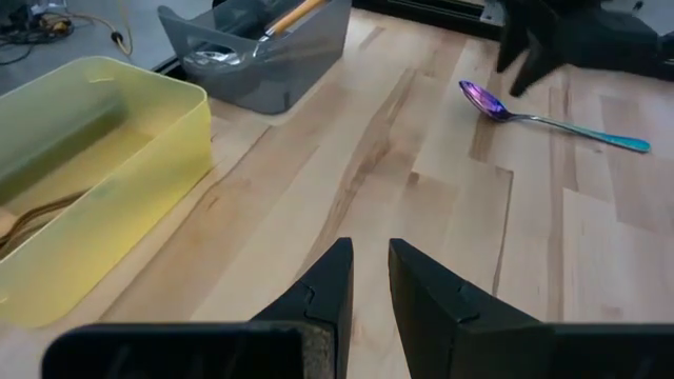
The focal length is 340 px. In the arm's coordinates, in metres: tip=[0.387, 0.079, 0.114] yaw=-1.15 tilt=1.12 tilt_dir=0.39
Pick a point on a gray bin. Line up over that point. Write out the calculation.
Gray bin: pixel (263, 84)
Where the gripper would land: (343, 370)
Gap right in the image ≈ -0.079 m
Gap up in the image ≈ 0.238 m
Image right, in the arm's axes = (cos(yaw), sin(yaw)) = (cos(-1.15), sin(-1.15)) = (0.408, -0.913)
Image up, in the arm's axes = (-sin(yaw), cos(yaw)) = (0.913, 0.408)
Move = gap right × image right + gap up × image up = -0.079 × (0.408, -0.913) + 0.238 × (0.913, 0.408) = (0.185, 0.169) m
Goal = tip + move = (0.387, 0.079) + (0.185, 0.169) = (0.572, 0.248) m
Distance to move = √(0.185² + 0.169²) = 0.251 m
Already lined up (within 0.02 m)? 0.251 ≥ 0.02, so no
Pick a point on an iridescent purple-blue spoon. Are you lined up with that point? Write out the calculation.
Iridescent purple-blue spoon: pixel (486, 101)
Where the gripper would land: (343, 370)
Gap right in the image ≈ 0.152 m
Gap up in the image ≈ 0.262 m
Image right, in the arm's axes = (cos(yaw), sin(yaw)) = (cos(-1.15), sin(-1.15)) = (0.408, -0.913)
Image up, in the arm's axes = (-sin(yaw), cos(yaw)) = (0.913, 0.408)
Move = gap right × image right + gap up × image up = 0.152 × (0.408, -0.913) + 0.262 × (0.913, 0.408) = (0.301, -0.032) m
Goal = tip + move = (0.387, 0.079) + (0.301, -0.032) = (0.688, 0.047) m
Distance to move = √(0.301² + (-0.032)²) = 0.303 m
Lined up (within 0.02 m)? 0.303 ≥ 0.02, so no
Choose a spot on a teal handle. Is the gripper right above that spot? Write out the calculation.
Teal handle: pixel (637, 145)
Where the gripper would land: (343, 370)
Gap right in the image ≈ 0.307 m
Gap up in the image ≈ 0.218 m
Image right, in the arm's axes = (cos(yaw), sin(yaw)) = (cos(-1.15), sin(-1.15)) = (0.408, -0.913)
Image up, in the arm's axes = (-sin(yaw), cos(yaw)) = (0.913, 0.408)
Move = gap right × image right + gap up × image up = 0.307 × (0.408, -0.913) + 0.218 × (0.913, 0.408) = (0.324, -0.191) m
Goal = tip + move = (0.387, 0.079) + (0.324, -0.191) = (0.711, -0.112) m
Distance to move = √(0.324² + (-0.191)²) = 0.376 m
Lined up (within 0.02 m)? 0.376 ≥ 0.02, so no
